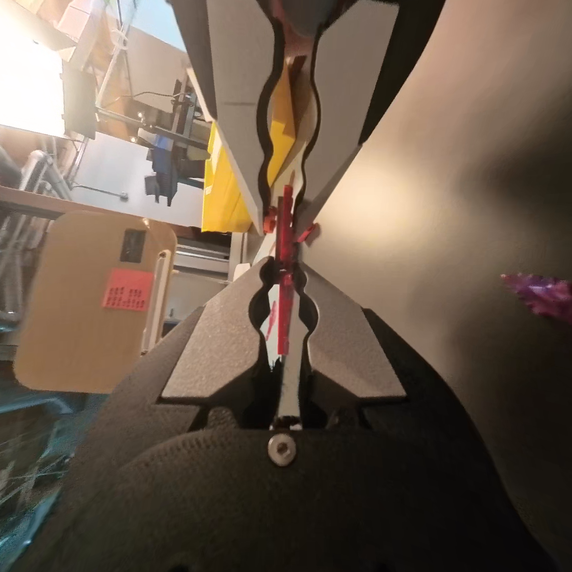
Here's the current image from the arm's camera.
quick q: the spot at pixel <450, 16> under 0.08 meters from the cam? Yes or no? No
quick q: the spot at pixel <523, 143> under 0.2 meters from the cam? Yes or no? Yes
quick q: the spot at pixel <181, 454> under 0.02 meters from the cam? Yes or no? No
